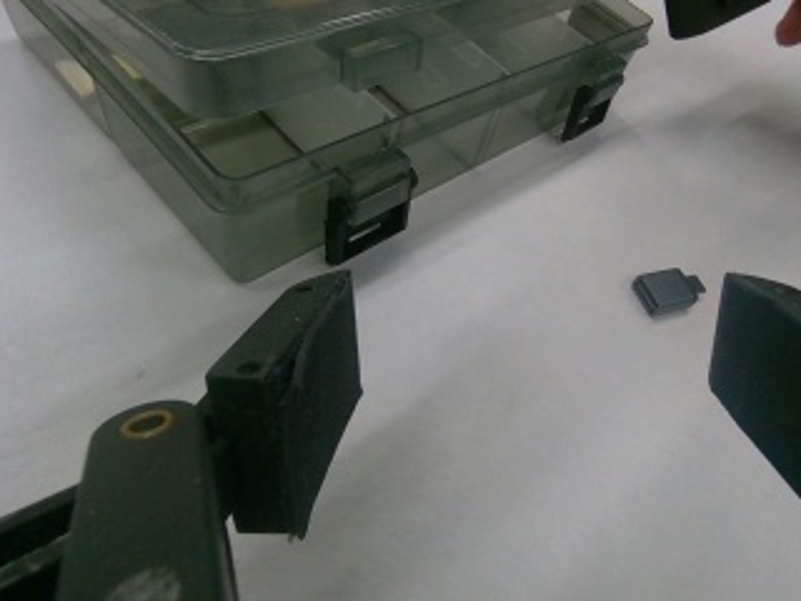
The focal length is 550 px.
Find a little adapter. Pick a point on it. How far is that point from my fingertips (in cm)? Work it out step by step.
Where the fingertips would meet: pixel (529, 310), depth ≈ 11.2 cm
Little adapter: pixel (669, 294), depth ≈ 18.7 cm
Ahead = object depth − fingertip depth = 18.7 − 11.2 = 7.5 cm
Right of the fingertips ≈ 5.5 cm
Down from the fingertips ≈ -0.4 cm
Distance = √(ahead² + right² + down²) = √(7.5² + 5.5² + (-0.4)²) = 9.3 cm
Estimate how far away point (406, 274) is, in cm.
16.8
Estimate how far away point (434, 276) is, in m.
0.171
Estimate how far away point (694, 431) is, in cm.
16.6
